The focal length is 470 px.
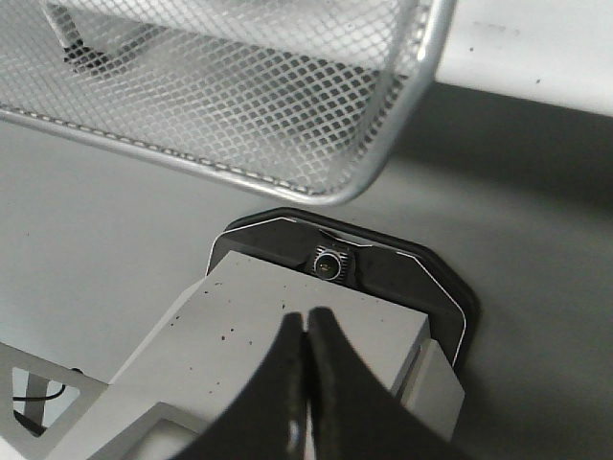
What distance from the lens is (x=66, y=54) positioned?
0.23 m

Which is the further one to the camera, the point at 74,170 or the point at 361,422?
the point at 74,170

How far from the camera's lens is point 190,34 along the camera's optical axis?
26.5cm

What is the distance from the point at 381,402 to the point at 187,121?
14.2 centimetres

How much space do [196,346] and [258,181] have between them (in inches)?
23.64

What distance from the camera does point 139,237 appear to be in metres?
1.05

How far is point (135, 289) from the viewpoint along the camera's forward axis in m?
1.06

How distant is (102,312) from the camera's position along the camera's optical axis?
3.489 feet

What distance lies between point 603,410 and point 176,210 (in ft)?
3.06

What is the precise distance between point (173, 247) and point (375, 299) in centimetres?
45.5

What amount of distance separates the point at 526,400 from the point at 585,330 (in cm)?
17.4

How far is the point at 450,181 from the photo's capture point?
91.4 cm

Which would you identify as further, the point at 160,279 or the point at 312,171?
the point at 160,279

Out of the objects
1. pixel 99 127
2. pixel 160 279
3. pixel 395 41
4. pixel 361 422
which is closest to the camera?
pixel 361 422

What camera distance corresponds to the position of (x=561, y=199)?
0.87 meters

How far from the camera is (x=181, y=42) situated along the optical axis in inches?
10.30

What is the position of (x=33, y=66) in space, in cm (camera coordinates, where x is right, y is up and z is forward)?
(-12.2, 6.8, 21.4)

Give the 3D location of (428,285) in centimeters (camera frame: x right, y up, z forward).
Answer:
(23.7, -12.5, 89.4)

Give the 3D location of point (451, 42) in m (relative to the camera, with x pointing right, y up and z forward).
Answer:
(0.069, 0.082, 0.222)

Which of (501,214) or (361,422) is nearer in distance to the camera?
(361,422)

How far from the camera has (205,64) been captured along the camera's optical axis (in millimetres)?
242

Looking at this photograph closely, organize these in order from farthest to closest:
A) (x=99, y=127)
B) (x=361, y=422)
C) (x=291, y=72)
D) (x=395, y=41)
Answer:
(x=291, y=72) → (x=99, y=127) → (x=395, y=41) → (x=361, y=422)

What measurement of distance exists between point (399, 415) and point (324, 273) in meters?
0.80
